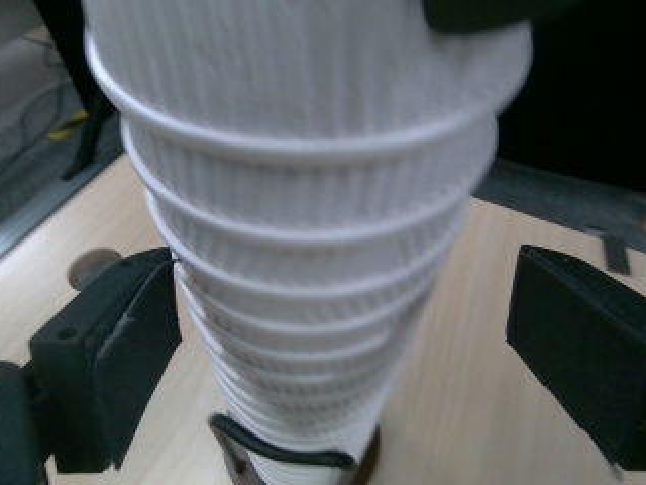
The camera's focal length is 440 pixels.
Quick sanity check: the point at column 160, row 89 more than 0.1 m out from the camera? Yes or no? No
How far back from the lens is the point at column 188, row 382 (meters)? Maybe 0.32 m.
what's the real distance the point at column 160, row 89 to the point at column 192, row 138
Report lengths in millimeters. Roughly 8 mm.
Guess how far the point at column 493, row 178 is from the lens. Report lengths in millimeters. It's roughly 1422 mm from the lens.
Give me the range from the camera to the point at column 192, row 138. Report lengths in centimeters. Estimated at 7 cm.
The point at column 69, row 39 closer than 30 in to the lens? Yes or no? No
